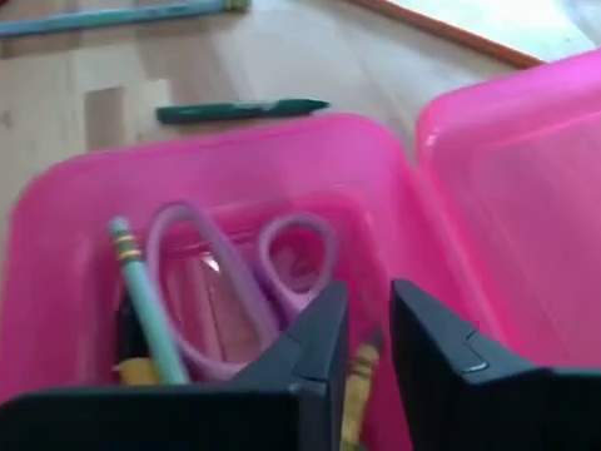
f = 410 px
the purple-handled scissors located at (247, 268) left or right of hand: left
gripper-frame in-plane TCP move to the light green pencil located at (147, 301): 7.0 centimetres to the left, 1.4 centimetres down
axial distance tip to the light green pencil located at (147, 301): 2.1 centimetres
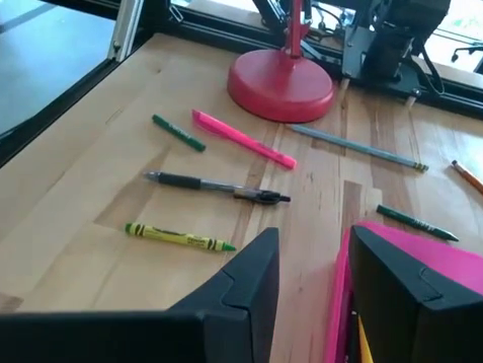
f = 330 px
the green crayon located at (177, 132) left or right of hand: left
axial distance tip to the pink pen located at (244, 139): 26.7 centimetres
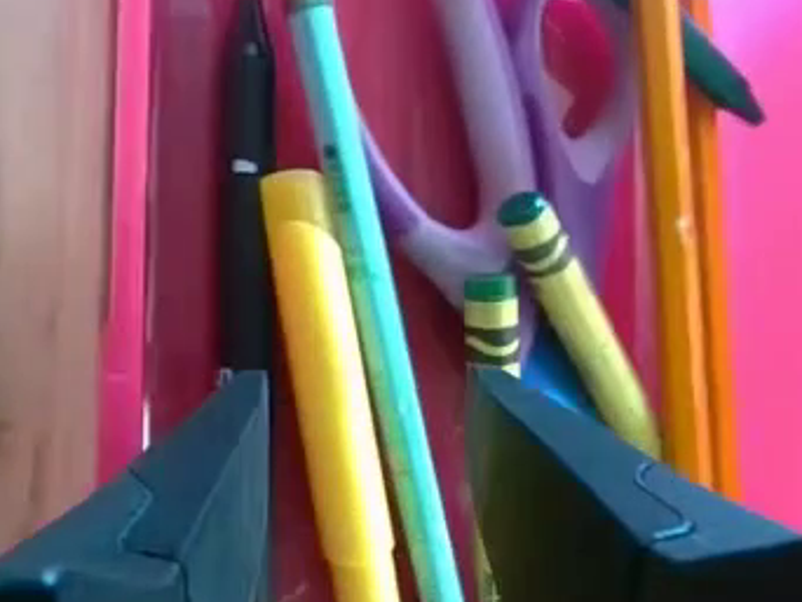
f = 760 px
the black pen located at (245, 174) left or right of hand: left
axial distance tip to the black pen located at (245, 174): 2.6 centimetres
